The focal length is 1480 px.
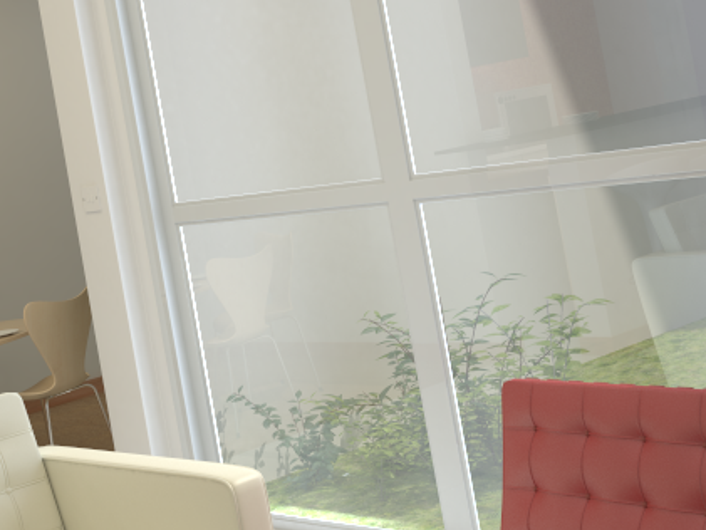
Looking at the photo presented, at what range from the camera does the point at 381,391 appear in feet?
17.3

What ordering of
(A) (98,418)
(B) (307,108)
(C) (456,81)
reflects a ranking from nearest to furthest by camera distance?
1. (C) (456,81)
2. (B) (307,108)
3. (A) (98,418)

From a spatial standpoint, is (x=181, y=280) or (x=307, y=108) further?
(x=181, y=280)

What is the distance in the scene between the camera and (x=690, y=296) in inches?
171

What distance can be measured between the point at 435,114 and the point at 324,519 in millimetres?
1652

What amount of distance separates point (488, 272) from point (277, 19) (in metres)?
1.22

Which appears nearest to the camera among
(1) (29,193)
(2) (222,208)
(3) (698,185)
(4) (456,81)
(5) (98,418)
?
(3) (698,185)

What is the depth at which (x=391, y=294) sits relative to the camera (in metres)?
5.15

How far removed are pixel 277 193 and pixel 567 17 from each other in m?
1.45

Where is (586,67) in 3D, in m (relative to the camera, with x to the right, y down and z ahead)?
(0.68, -0.58, 4.41)

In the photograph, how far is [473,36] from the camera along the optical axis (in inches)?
184

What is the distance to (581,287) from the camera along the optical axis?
4592 millimetres

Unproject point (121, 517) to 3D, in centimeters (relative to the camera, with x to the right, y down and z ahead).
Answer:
(-59, 63, 381)

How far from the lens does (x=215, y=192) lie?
5.71 metres

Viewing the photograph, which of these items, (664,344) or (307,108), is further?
(307,108)

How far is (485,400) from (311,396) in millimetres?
829

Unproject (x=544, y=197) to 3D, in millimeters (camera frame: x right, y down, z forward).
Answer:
(574, -211, 4616)

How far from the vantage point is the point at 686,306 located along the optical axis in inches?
171

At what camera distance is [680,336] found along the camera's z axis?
4.39 meters

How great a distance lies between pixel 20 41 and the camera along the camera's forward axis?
30.5 ft

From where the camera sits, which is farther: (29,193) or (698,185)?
(29,193)

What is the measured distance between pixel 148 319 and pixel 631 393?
2993 mm

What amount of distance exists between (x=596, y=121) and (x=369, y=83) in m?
0.89
